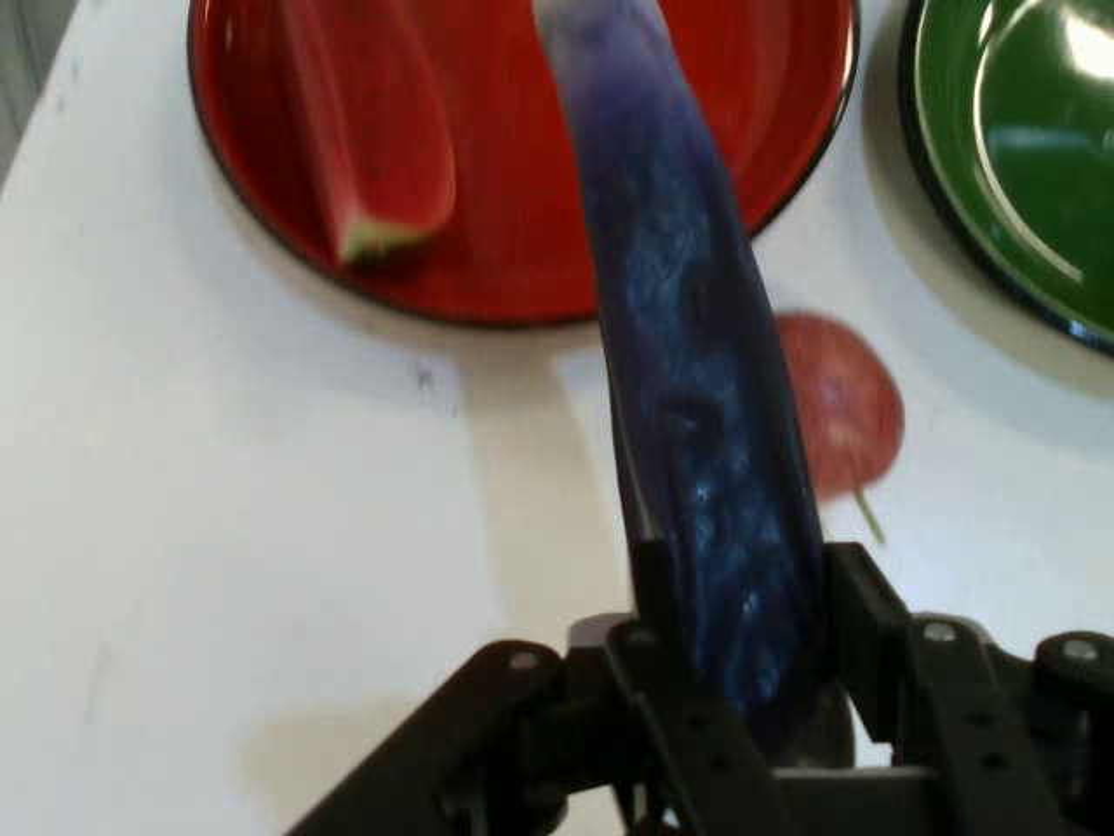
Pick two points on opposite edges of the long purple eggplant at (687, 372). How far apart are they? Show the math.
Real size ≈ 3.0 cm
Opposite edges: (609, 386), (782, 356)
Size in pixels = √((782 − 609)² + (386 − 356)²) = 176 px
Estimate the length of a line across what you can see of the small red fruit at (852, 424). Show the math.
Real size ≈ 5.5 cm
Opposite edges: (828, 317), (867, 485)
Size in pixels = √((867 − 828)² + (485 − 317)²) = 172 px
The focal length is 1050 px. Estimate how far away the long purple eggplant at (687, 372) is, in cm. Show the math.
Distance from the camera = focal length × real size ÷ size in pixels = 1050 × 3.0 ÷ 176 = 17.9 cm
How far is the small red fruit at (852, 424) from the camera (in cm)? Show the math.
Distance from the camera = focal length × real size ÷ size in pixels = 1050 × 5.5 ÷ 172 = 33.6 cm
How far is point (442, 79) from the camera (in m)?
0.417
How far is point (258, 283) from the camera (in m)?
0.403
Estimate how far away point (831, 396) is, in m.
0.325
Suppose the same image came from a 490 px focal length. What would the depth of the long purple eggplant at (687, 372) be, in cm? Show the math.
Distance from the camera = focal length × real size ÷ size in pixels = 490 × 3.0 ÷ 176 = 8.4 cm
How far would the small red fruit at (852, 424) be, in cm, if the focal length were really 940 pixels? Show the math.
Distance from the camera = focal length × real size ÷ size in pixels = 940 × 5.5 ÷ 172 = 30.1 cm
